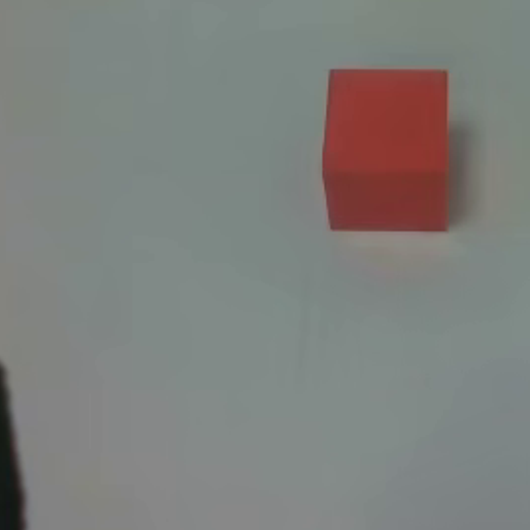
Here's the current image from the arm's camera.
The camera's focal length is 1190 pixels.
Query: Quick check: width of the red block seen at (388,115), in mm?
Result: Approximately 40 millimetres.
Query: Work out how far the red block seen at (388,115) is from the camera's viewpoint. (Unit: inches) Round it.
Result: Approximately 16 inches.
